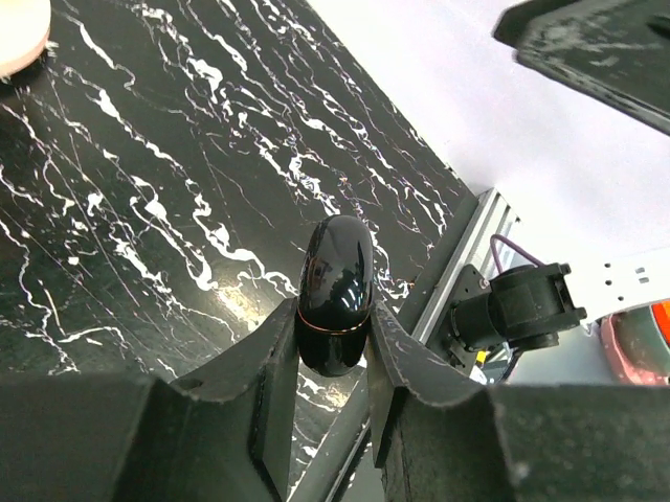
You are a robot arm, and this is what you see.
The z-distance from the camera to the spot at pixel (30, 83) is 339 mm.
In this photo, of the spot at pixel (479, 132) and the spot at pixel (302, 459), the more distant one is the spot at pixel (479, 132).
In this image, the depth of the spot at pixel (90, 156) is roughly 345 mm.
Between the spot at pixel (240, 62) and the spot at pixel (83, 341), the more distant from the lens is the spot at pixel (240, 62).
